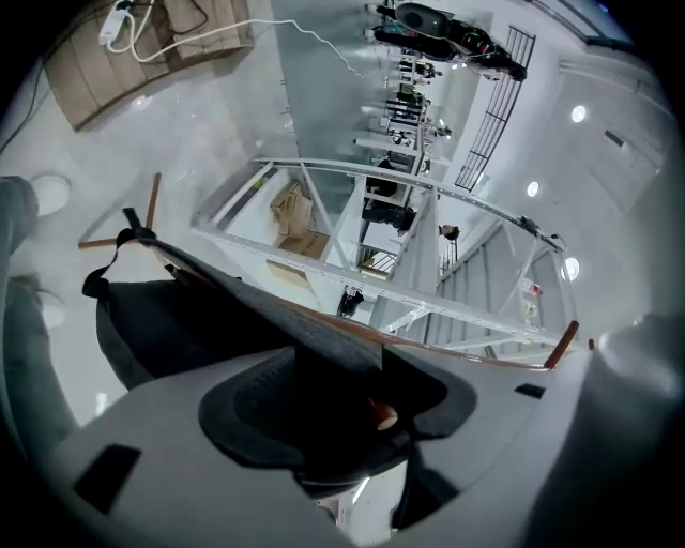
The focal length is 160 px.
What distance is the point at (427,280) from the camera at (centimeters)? About 49.5 cm from the camera.
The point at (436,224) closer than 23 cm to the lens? no
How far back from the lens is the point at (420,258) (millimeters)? That's 665 mm.
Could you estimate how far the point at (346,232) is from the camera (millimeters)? 717 mm.
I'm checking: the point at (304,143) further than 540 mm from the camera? yes
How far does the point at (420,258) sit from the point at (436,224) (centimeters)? That's roughly 16.8 cm.
